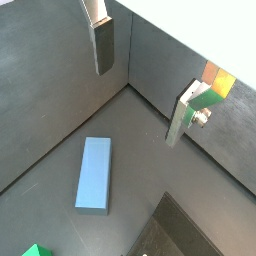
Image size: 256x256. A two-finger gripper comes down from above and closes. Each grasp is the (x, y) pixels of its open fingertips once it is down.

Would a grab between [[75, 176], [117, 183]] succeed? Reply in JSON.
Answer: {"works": true}

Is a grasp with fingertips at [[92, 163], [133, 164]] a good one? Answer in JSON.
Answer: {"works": false, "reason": "finger_hits_object"}

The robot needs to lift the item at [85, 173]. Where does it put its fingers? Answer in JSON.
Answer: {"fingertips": [[77, 176], [115, 177]]}

